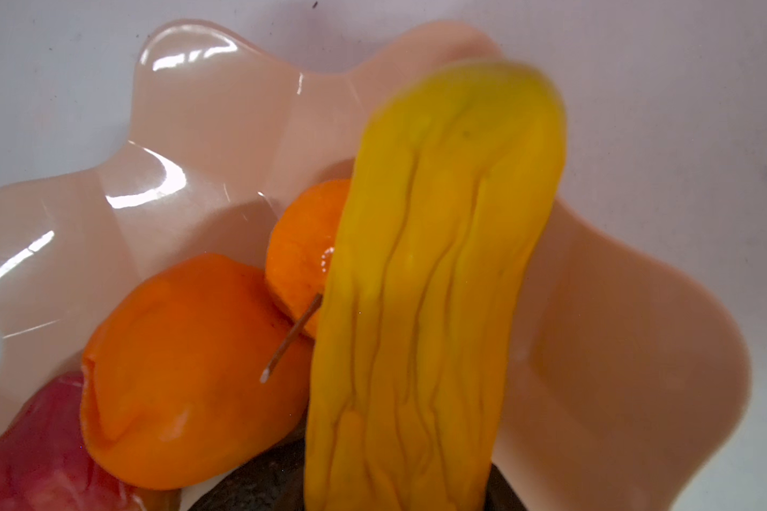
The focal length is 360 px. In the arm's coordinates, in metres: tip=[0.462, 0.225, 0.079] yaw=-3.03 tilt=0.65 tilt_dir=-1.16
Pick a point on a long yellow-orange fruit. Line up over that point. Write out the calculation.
Long yellow-orange fruit: pixel (430, 321)
Spot straight below the gripper: (386, 484)
Gap right in the image ≈ 0.015 m
Gap up in the image ≈ 0.039 m
Image right, in the arm's axes = (cos(yaw), sin(yaw)) = (cos(-3.03), sin(-3.03)) = (-0.994, -0.111)
Image up, in the arm's axes = (-sin(yaw), cos(yaw)) = (0.111, -0.994)
Move = gap right × image right + gap up × image up = 0.015 × (-0.994, -0.111) + 0.039 × (0.111, -0.994) = (-0.011, -0.040) m
Target = tip + move = (0.462, 0.225) + (-0.011, -0.040) = (0.451, 0.185) m
Distance to move = √((-0.011)² + (-0.040)²) = 0.041 m
Lined up before moving (within 0.02 m)? 0.041 ≥ 0.02, so no
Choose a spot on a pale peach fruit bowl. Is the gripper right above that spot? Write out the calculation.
Pale peach fruit bowl: pixel (62, 226)
Spot straight below the gripper: (386, 484)
Gap right in the image ≈ -0.129 m
Gap up in the image ≈ 0.077 m
Image right, in the arm's axes = (cos(yaw), sin(yaw)) = (cos(-3.03), sin(-3.03)) = (-0.994, -0.111)
Image up, in the arm's axes = (-sin(yaw), cos(yaw)) = (0.111, -0.994)
Move = gap right × image right + gap up × image up = -0.129 × (-0.994, -0.111) + 0.077 × (0.111, -0.994) = (0.137, -0.062) m
Target = tip + move = (0.462, 0.225) + (0.137, -0.062) = (0.599, 0.163) m
Distance to move = √(0.137² + (-0.062)²) = 0.150 m
Lined up (within 0.02 m)? 0.150 ≥ 0.02, so no
